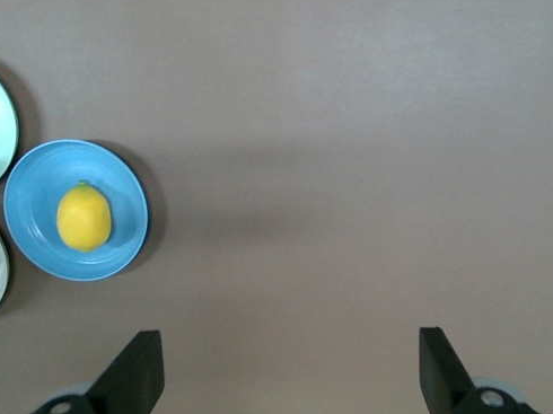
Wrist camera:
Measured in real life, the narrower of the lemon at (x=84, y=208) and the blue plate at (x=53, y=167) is the lemon.
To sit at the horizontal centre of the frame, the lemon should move right.
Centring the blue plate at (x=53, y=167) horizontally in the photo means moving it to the right.
